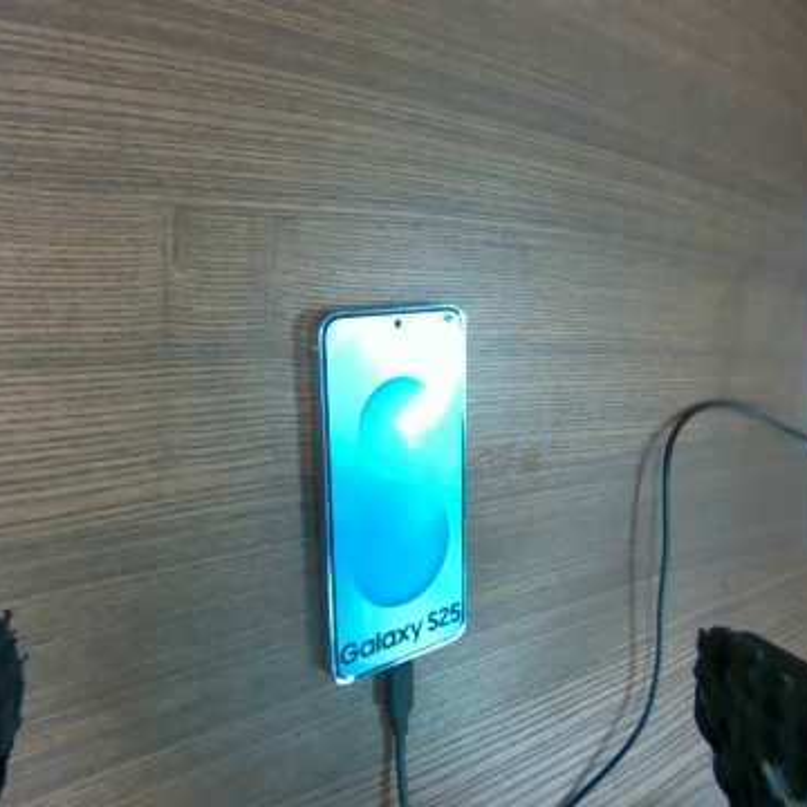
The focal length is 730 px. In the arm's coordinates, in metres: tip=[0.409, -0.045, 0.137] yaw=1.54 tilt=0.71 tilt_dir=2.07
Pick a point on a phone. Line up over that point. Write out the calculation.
Phone: at (395, 494)
Going straight down, the gripper lands at: (66, 467)
Error right in the picture ≈ 0.121 m
Error up in the picture ≈ -0.024 m
Picture right, in the arm's axes = (cos(yaw), sin(yaw)) = (cos(1.54), sin(1.54)) = (0.031, 1.000)
Picture up, in the arm's axes = (-sin(yaw), cos(yaw)) = (-1.000, 0.031)
Move = error right × picture right + error up × picture up = 0.121 × (0.031, 1.000) + (-0.024) × (-1.000, 0.031) = (0.028, 0.120) m
Target = tip + move = (0.409, -0.045) + (0.028, 0.120) = (0.437, 0.075) m
Length of the move = √(0.028² + 0.120²) = 0.123 m
Lined up already (within 0.02 m)? 0.123 ≥ 0.02, so no
